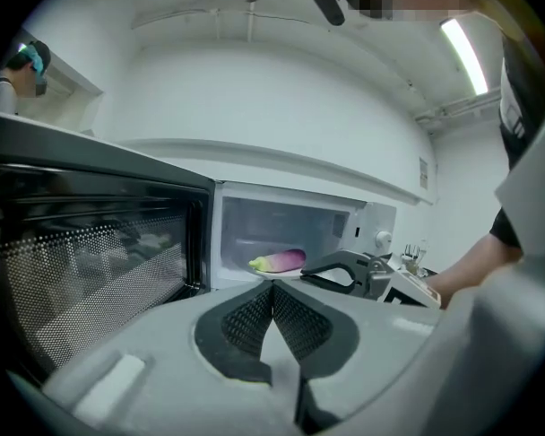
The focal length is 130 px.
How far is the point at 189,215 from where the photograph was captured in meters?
0.20

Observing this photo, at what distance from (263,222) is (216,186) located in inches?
12.51

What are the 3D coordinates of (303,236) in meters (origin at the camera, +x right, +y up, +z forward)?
(0.132, -0.079, 0.567)

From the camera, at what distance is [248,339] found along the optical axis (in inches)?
2.75

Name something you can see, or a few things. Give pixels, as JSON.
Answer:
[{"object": "eggplant", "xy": [280, 260]}]

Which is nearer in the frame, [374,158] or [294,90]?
[294,90]

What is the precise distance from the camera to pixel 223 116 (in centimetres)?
111.0

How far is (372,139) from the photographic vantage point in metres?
1.37

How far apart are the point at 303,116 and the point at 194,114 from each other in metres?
1.14

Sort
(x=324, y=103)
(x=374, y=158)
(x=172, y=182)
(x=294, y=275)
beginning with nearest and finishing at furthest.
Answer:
(x=172, y=182), (x=294, y=275), (x=324, y=103), (x=374, y=158)

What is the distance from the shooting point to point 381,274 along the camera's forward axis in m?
0.13

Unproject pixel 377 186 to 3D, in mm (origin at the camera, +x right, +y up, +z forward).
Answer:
(1473, 441, 1577)

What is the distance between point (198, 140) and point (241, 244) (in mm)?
1213

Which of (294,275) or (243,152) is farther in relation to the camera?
(243,152)

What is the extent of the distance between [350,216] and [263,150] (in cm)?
121.3

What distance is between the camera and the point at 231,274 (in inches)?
11.87

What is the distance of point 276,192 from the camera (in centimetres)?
26.5

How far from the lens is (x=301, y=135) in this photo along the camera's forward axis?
123.9cm
